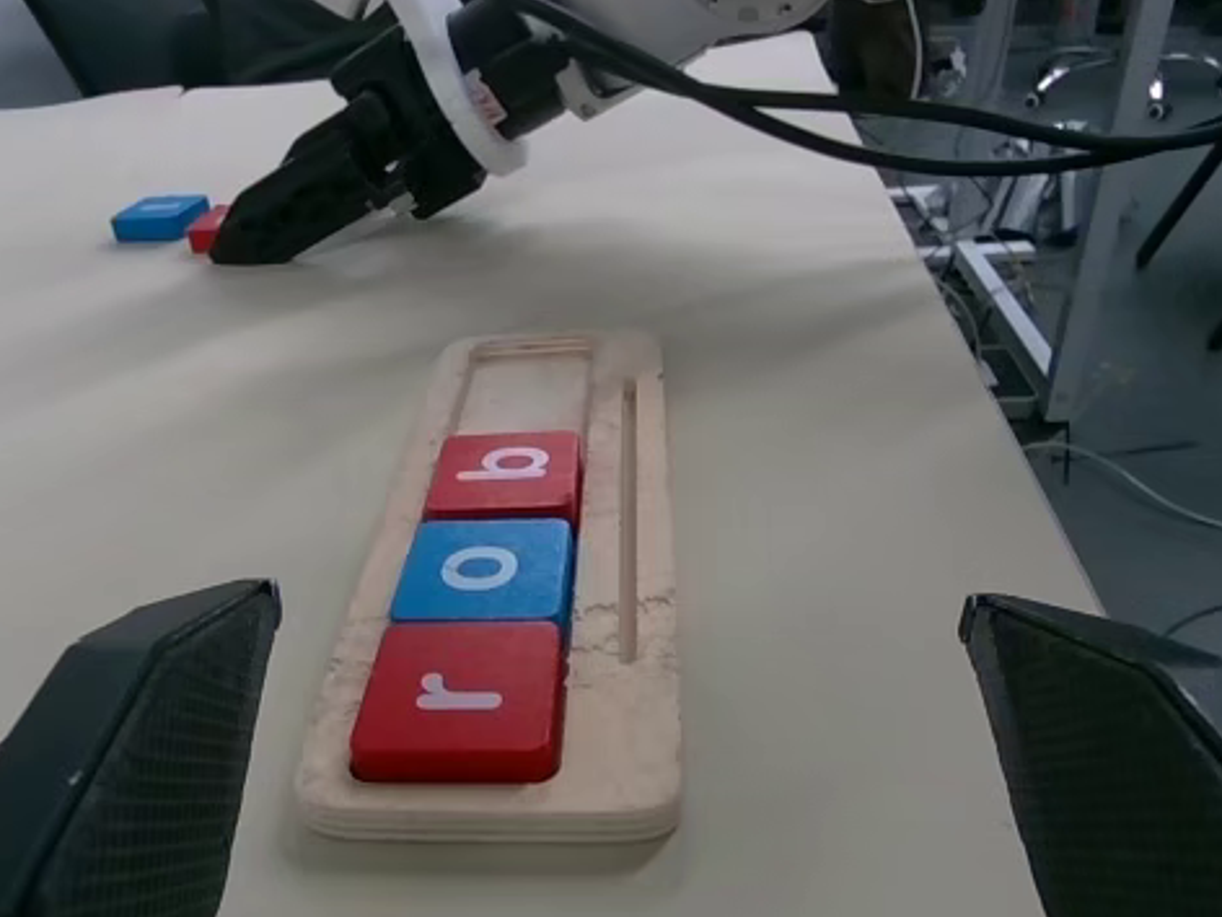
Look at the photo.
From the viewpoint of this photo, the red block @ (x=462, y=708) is 6.4 inches away.
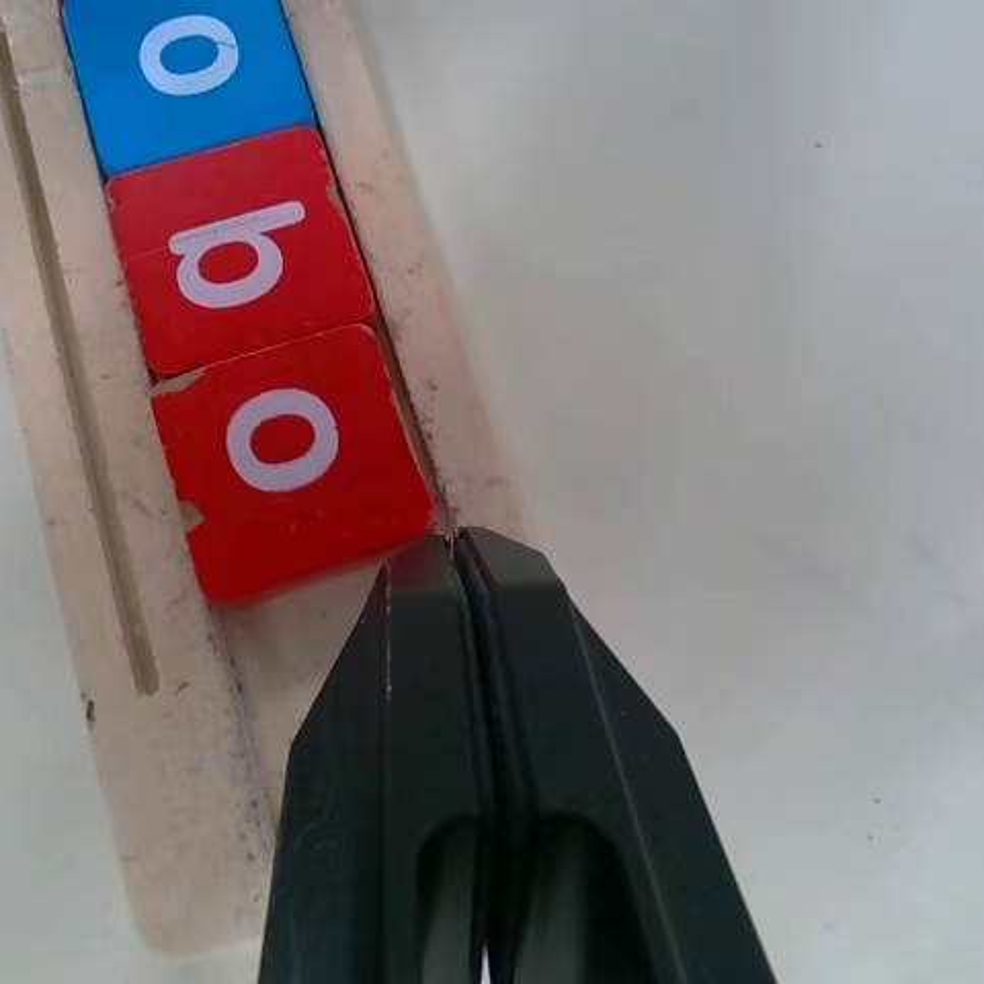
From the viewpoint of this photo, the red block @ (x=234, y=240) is 4.3 inches away.
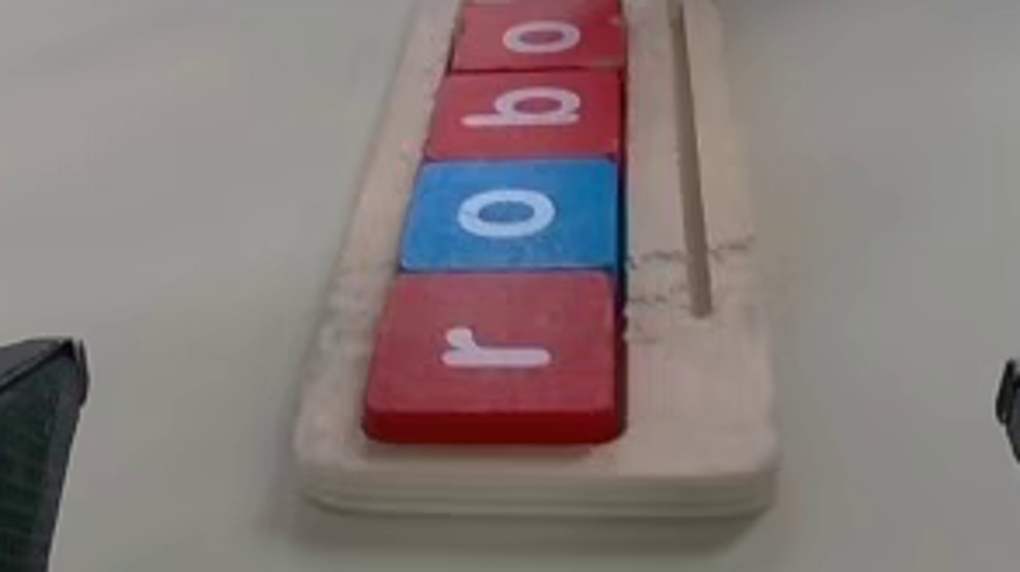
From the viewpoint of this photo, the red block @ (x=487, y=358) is 6.9 inches away.
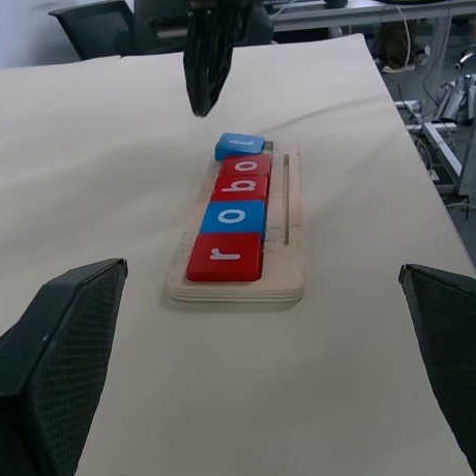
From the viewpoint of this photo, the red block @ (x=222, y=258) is 7.2 inches away.
